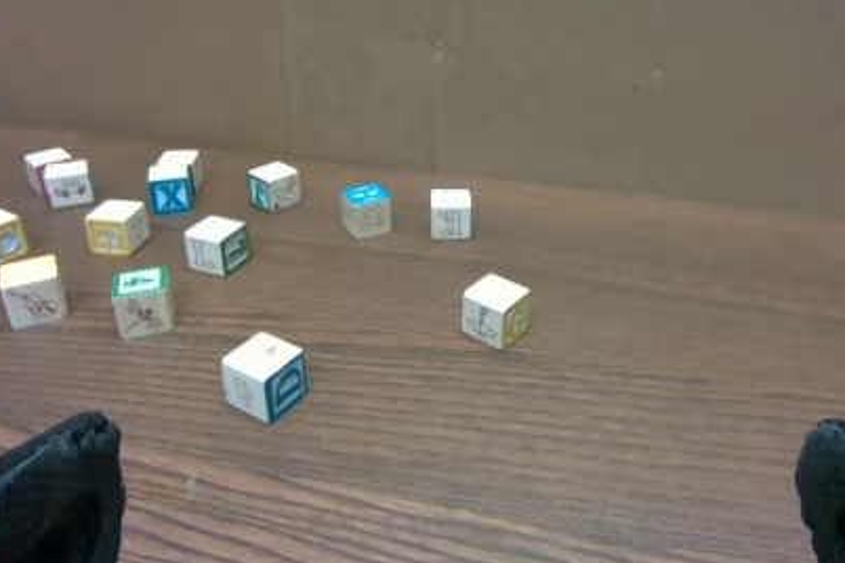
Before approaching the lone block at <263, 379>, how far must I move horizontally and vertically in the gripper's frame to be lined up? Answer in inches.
4.2in left, then 5.8in down.
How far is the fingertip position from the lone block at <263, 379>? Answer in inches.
10.6in.
